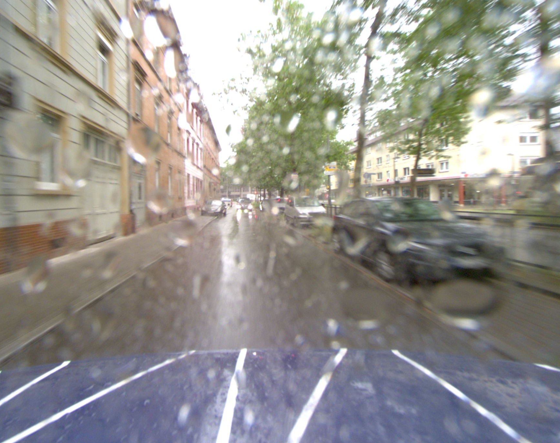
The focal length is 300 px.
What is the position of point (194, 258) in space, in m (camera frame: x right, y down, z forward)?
(-2.56, 1.06, 8.41)

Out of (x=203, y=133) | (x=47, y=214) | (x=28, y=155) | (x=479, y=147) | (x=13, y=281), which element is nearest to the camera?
(x=13, y=281)

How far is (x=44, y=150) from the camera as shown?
20.8 feet

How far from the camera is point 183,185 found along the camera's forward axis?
2176cm

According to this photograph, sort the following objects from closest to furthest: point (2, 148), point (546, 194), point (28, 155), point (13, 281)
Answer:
point (2, 148), point (13, 281), point (28, 155), point (546, 194)

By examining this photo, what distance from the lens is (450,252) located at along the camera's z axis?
184 inches

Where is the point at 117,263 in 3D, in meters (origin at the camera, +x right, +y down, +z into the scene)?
(-4.10, 1.06, 7.01)

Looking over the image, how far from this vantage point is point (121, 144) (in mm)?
10174

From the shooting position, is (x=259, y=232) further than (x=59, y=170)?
Yes

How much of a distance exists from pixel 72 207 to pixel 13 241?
2171 millimetres

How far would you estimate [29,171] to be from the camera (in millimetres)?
5459

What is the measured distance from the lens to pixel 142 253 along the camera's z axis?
28.2 feet

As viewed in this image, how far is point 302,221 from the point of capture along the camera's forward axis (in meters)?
14.0

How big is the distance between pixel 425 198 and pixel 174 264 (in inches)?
1773

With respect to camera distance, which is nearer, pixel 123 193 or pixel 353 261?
pixel 353 261

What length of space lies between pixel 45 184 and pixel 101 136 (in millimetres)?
2937

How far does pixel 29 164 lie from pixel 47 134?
56.1 inches

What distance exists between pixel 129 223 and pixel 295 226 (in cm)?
742

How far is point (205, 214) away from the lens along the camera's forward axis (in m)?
24.7

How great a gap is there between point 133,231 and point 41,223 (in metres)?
5.17

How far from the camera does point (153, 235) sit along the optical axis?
11.9 metres

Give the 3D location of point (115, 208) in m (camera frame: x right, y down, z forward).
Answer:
(-6.11, -0.47, 10.16)

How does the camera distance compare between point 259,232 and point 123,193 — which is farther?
point 259,232
